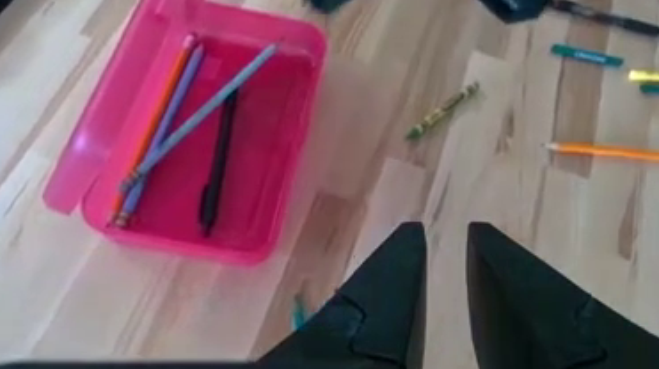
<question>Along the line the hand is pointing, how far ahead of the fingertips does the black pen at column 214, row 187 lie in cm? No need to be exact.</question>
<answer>32</answer>
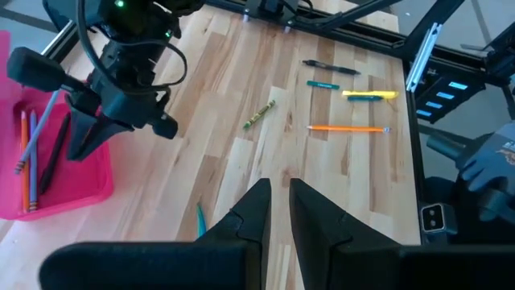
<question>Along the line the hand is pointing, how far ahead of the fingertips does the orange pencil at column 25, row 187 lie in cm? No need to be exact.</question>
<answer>24</answer>
